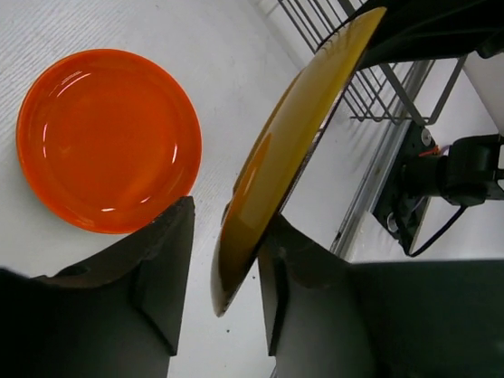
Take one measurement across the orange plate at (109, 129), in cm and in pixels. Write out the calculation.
Actual size: about 14.6 cm
Edge pixels: (36, 193), (178, 85)
Apparent size = sqrt((178 - 36)^2 + (193 - 85)^2) = 178 px
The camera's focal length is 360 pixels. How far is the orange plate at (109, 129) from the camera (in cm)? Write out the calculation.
Depth = focal length * actual size / apparent size = 360 * 14.6 / 178 = 29.5 cm
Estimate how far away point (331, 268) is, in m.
0.074
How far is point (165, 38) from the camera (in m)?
0.349
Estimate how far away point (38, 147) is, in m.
0.262
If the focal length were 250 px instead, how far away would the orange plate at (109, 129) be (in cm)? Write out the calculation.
Depth = focal length * actual size / apparent size = 250 * 14.6 / 178 = 20.5 cm
